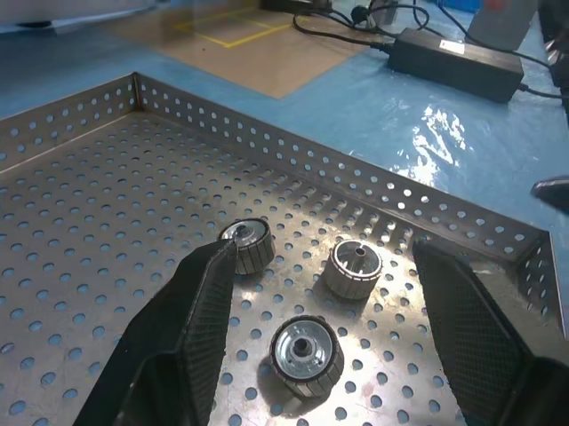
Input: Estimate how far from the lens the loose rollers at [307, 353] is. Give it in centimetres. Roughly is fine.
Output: Around 17 centimetres
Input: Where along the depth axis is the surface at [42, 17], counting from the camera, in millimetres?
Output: Around 500 millimetres
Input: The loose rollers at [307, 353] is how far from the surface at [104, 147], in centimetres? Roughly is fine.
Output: Around 26 centimetres
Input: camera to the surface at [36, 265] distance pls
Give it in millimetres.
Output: Around 213 millimetres
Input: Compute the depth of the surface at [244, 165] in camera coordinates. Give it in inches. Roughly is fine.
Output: Around 13 inches
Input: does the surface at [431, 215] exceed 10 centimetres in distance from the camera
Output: Yes
